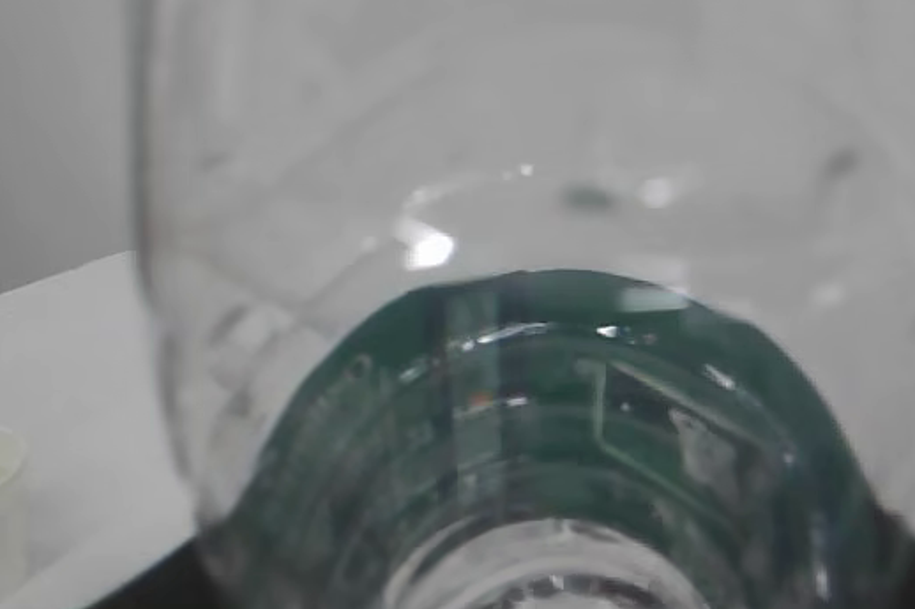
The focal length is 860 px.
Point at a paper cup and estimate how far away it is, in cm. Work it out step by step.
Pixel: (6, 451)
Edge pixels: (6, 429), (6, 595)
Size in the image = 595 - 429 = 166 px
Physical size ≈ 9.7 cm
Depth = focal length · physical size / size in the image = 860 · 9.7 / 166 = 50.3 cm
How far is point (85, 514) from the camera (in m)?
0.575
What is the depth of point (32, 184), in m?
0.848
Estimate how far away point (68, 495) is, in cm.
58.8
